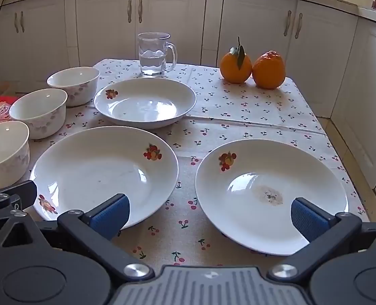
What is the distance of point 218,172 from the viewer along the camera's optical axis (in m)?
0.310

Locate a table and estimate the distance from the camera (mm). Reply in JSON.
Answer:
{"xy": [253, 107], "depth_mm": 492}

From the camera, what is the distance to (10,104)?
20.29 inches

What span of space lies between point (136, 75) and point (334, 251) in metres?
0.601

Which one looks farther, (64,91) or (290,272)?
(64,91)

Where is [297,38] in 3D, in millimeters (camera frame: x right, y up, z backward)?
(575, 609, -1146)

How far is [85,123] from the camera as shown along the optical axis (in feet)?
1.349

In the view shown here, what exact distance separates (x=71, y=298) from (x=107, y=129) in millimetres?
320

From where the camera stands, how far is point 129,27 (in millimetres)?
1225

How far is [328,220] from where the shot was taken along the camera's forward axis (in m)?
0.087

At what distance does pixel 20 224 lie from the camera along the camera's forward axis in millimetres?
75

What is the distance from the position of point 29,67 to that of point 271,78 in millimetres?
1621

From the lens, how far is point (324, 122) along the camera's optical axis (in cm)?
142.7

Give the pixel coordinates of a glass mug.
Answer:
(153,53)

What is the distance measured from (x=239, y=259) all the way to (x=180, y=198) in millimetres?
102

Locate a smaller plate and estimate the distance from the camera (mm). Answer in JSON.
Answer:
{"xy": [145, 102], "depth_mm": 478}

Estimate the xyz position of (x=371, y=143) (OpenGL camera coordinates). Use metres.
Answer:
(0.851, 0.030, -0.948)

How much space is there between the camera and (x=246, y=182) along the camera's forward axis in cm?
31.2

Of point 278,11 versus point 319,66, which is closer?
point 278,11

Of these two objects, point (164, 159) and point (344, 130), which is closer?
point (164, 159)
